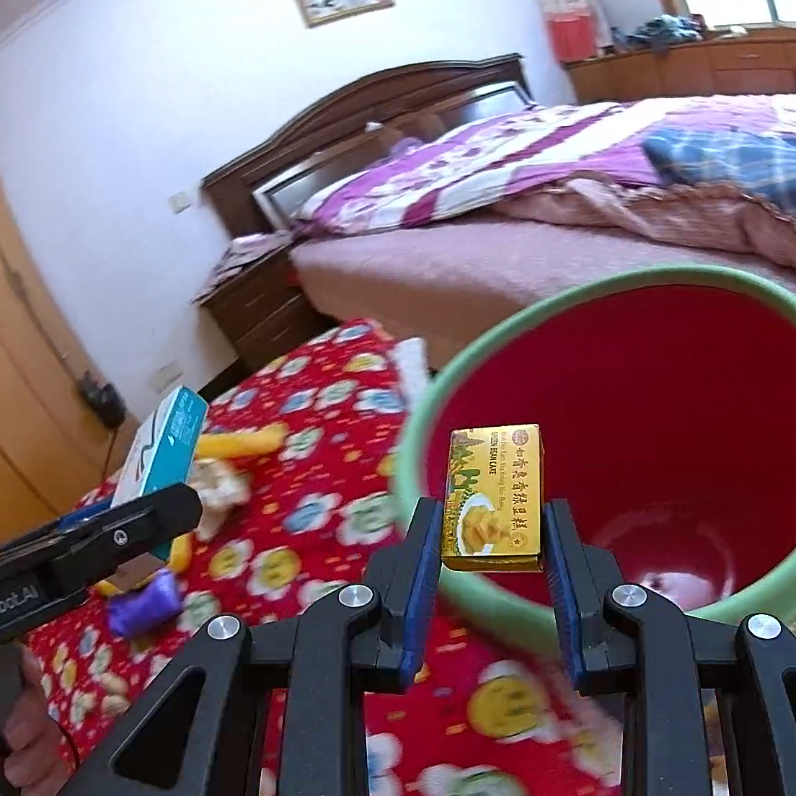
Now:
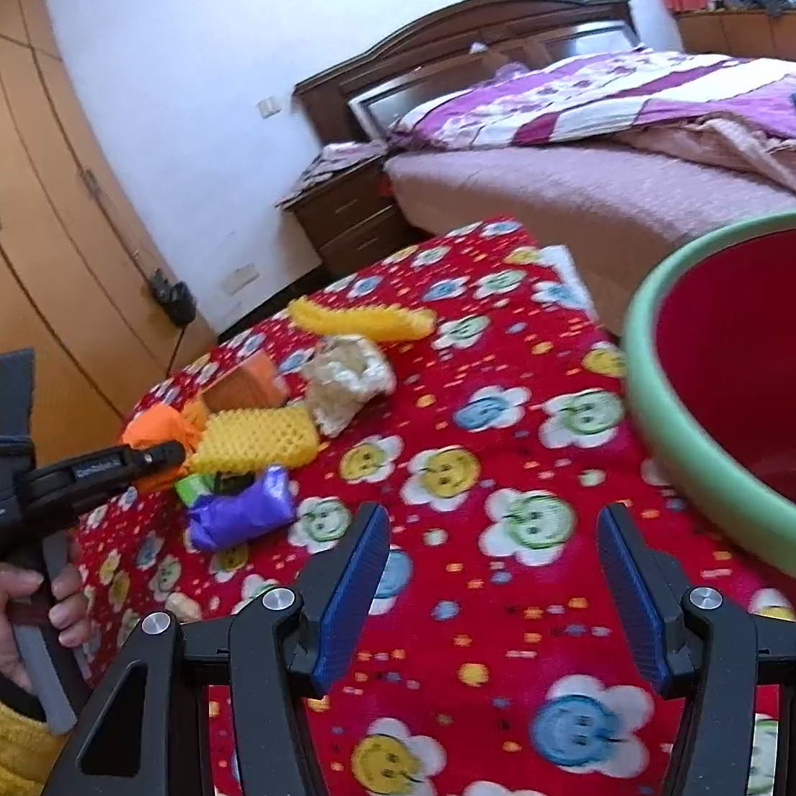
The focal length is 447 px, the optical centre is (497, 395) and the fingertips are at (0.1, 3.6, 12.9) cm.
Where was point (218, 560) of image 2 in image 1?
[135, 645]
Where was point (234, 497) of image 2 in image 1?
[139, 594]
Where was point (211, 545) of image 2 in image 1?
[126, 634]
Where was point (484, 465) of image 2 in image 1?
[303, 561]
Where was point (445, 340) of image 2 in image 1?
[290, 452]
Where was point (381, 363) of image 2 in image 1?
[231, 480]
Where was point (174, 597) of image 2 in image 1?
[107, 676]
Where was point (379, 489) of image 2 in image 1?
[234, 584]
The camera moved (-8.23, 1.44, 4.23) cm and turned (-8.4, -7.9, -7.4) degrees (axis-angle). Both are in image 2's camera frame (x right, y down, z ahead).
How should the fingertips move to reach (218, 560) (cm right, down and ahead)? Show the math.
Match in image 1: (135, 645)
Lens distortion: too large to triangulate
Depth ≈ 22.4 cm
Right of the camera ≈ -17.4 cm
Down from the camera ≈ 10.2 cm
Offset = (right, down, depth) − fingertips = (-17.4, 10.2, 22.4) − (0.1, 3.6, 12.9) = (-17.5, 6.6, 9.5) cm
Between the fingers? no
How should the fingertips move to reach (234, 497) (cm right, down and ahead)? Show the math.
Match in image 1: (139, 594)
Lens distortion: too large to triangulate
Depth ≈ 22.3 cm
Right of the camera ≈ -15.3 cm
Down from the camera ≈ 5.9 cm
Offset = (right, down, depth) − fingertips = (-15.3, 5.9, 22.3) − (0.1, 3.6, 12.9) = (-15.4, 2.3, 9.4) cm
Between the fingers? no
